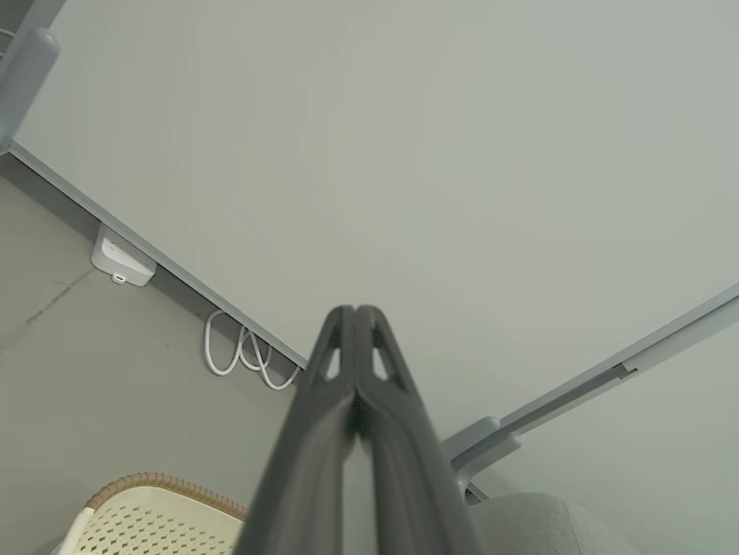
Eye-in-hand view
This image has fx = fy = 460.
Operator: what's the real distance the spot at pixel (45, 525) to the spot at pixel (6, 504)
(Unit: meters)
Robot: 0.044
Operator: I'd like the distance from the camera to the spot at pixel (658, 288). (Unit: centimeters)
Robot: 74.9
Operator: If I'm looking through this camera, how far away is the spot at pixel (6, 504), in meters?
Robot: 0.442
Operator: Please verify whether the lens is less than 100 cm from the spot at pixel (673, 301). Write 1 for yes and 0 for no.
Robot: 1
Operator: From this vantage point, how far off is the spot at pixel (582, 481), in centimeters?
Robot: 101.4
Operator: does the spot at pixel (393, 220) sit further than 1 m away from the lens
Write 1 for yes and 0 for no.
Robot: 0
